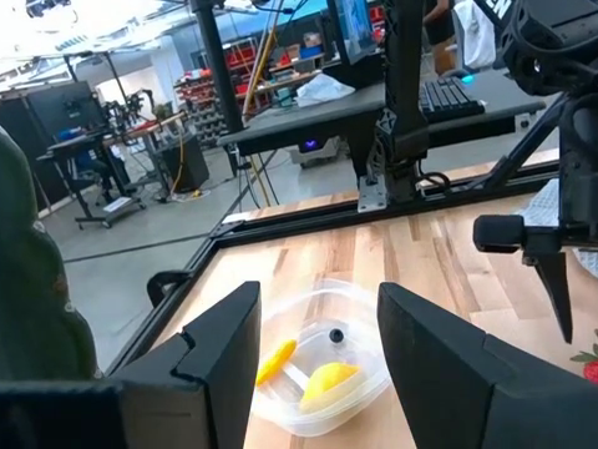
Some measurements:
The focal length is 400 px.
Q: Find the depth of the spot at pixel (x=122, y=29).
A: 4.55 meters.
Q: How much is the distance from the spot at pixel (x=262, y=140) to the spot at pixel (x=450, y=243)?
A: 0.68 meters.
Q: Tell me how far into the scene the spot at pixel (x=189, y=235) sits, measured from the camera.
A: 3.30 meters.
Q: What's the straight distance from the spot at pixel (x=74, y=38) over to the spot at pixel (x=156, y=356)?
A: 5.44 meters.
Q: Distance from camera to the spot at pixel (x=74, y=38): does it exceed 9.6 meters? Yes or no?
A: No.
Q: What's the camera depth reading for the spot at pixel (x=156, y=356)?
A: 0.06 meters.
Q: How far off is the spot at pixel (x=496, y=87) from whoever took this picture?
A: 1.28 meters.
